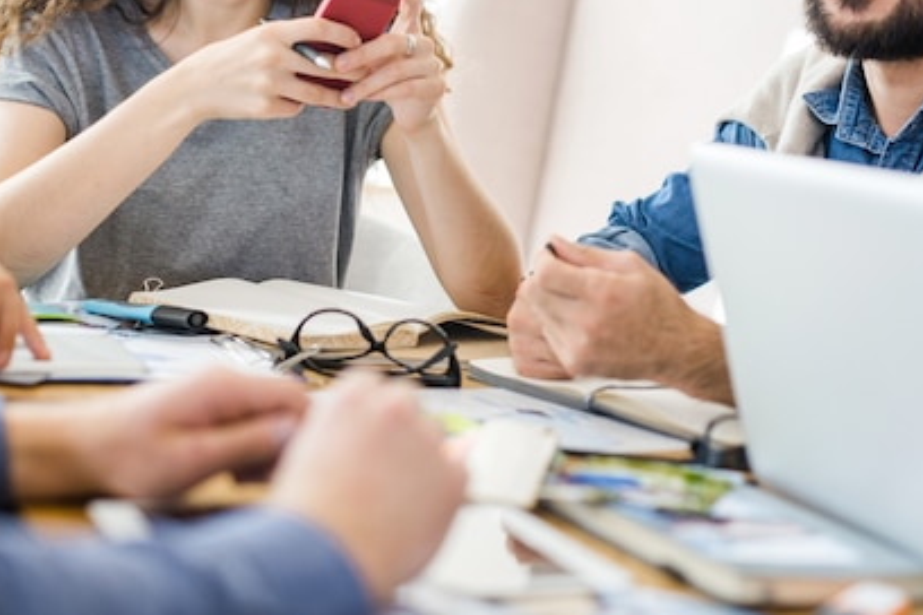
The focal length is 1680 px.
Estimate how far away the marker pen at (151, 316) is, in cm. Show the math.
Edges: (78, 307), (208, 322)
True size across the line of sight ~ 11.2 cm
Apparent size = sqrt((208 - 78)**2 + (322 - 307)**2) = 131 px
Depth = focal length * true size / apparent size = 1680 * 11.2 / 131 = 143.6 cm
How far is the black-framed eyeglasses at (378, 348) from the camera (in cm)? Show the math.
Edges: (278, 340), (459, 357)
True size across the line of sight ~ 15.1 cm
Apparent size = sqrt((459 - 278)**2 + (357 - 340)**2) = 182 px
Depth = focal length * true size / apparent size = 1680 * 15.1 / 182 = 139.4 cm
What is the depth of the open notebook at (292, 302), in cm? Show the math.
Edges: (130, 302), (503, 328)
True size across the line of sight ~ 34.5 cm
Apparent size = sqrt((503 - 130)**2 + (328 - 302)**2) = 374 px
Depth = focal length * true size / apparent size = 1680 * 34.5 / 374 = 155.0 cm
